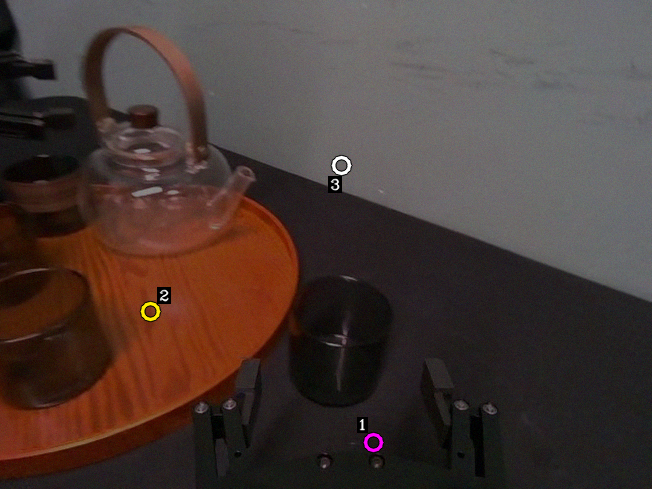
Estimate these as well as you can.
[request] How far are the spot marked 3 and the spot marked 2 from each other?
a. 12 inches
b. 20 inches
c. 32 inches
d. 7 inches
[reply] a
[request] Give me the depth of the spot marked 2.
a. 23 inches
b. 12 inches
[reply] b
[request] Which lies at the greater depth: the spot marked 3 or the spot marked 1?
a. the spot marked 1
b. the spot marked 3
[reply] b
